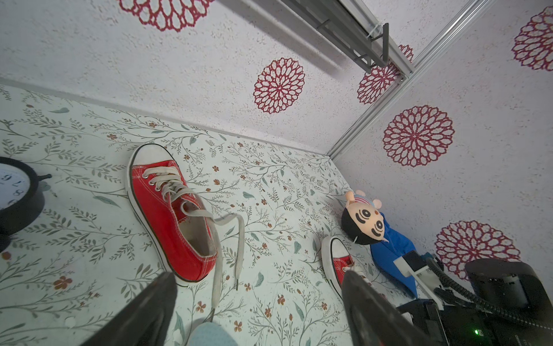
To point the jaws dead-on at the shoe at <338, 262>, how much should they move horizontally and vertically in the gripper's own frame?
17.3 cm right, 28.6 cm down

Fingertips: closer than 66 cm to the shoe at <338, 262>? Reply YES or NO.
YES

